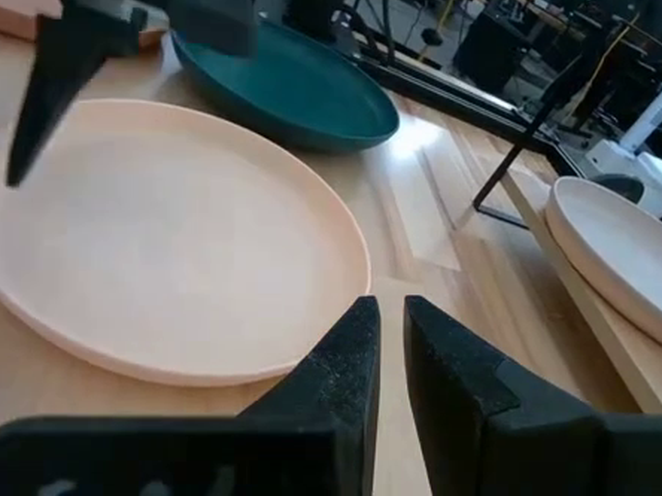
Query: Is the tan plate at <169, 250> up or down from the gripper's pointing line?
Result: Down
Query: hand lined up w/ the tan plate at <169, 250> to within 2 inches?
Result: No
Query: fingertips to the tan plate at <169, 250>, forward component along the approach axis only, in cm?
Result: Around 12.0 centimeters
